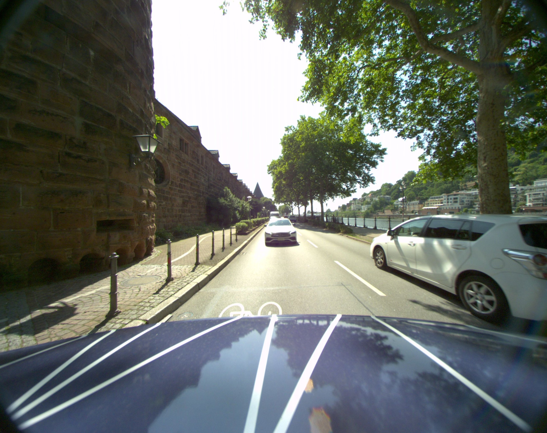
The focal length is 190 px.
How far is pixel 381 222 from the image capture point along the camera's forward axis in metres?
18.4

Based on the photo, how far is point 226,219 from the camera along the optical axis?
23.2 meters

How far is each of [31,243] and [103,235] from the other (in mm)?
1414

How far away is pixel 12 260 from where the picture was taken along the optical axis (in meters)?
3.56

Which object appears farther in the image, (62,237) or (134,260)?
(134,260)

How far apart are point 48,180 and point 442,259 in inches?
309

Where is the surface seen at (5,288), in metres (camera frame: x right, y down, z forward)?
(-4.87, 1.27, 3.48)

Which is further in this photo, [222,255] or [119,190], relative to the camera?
[222,255]

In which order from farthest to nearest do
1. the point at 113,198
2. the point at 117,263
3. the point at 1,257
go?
the point at 117,263, the point at 113,198, the point at 1,257

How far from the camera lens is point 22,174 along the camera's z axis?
366 cm

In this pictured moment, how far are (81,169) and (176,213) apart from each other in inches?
425

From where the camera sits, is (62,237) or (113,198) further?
(113,198)

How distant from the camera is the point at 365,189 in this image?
105 feet

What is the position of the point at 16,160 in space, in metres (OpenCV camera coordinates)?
(-4.73, -1.06, 3.51)

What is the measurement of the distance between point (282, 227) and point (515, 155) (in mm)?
12190

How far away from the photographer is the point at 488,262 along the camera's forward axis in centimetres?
276

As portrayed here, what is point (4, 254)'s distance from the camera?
3.46 m

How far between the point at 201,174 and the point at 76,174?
16413mm

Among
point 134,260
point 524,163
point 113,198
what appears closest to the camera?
point 113,198

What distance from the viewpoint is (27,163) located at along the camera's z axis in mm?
3637

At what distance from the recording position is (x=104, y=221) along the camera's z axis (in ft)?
15.9

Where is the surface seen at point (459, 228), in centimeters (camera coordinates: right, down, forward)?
(327, 18, 340)

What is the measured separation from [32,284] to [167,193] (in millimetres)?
10342
